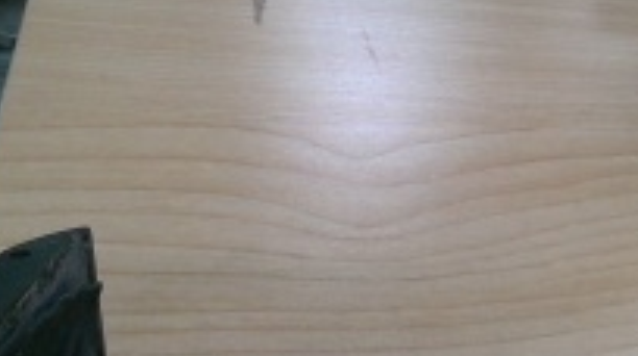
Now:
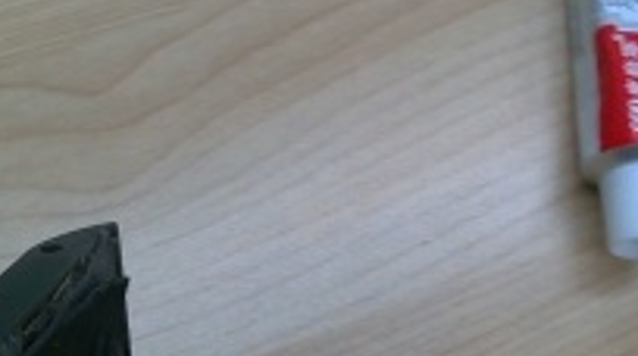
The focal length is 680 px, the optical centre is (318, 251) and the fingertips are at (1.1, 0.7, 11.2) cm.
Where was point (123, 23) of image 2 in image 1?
[384, 121]
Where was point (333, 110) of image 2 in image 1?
[564, 222]
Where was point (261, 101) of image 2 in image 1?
[501, 200]
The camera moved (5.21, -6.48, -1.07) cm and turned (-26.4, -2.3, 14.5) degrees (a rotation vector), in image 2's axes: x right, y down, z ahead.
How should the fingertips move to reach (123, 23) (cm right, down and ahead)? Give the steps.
Match in image 1: (384, 121)
Lens distortion: small
Without the rotation = (384, 121) rotated by (26.4, 2.3, -14.5) degrees = (341, -285)
Disparity in y = -285 - 23 = -308 px
Pixels from centre = -285 - 251 = -536 px
Depth = (focal length · move down - pixels from centre · move ahead) / disparity = (680 · (-6.48) - (-536) · (-1.07)) / (-308) = (-4406.4 - 573.52) / (-308) = -4979.92 / (-308) = 16.2 cm
Right of the camera = (x - centre x) · depth / focal length = (123 - 318) · 16.2 / 680 = -4.6 cm
Down from the camera = (y - centre y) · depth / focal length = (23 - 251) · 16.2 / 680 = -5.4 cm
Offset = (right, down, depth) - fingertips = (-4.6, -5.4, 16.2) - (1.1, 0.7, 11.2) = (-5.7, -6.1, 5.0) cm
Between the fingers? no
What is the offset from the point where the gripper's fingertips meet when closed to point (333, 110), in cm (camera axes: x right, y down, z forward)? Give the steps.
Match in image 1: (564, 222)
Lens distortion: small
Without the rotation = (564, 222) rotated by (26.4, 2.3, -14.5) degrees = (577, -206)
Disparity in y = -206 - 110 = -316 px
Pixels from centre = -206 - 251 = -457 px
Depth = (focal length · move down - pixels from centre · move ahead) / disparity = (680 · (-6.48) - (-457) · (-1.07)) / (-316) = (-4406.4 - 488.99) / (-316) = -4895.39 / (-316) = 15.5 cm
Right of the camera = (x - centre x) · depth / focal length = (333 - 318) · 15.5 / 680 = 0.3 cm
Down from the camera = (y - centre y) · depth / focal length = (110 - 251) · 15.5 / 680 = -3.2 cm
Offset = (right, down, depth) - fingertips = (0.3, -3.2, 15.5) - (1.1, 0.7, 11.2) = (-0.8, -3.9, 4.3) cm
Between the fingers? no
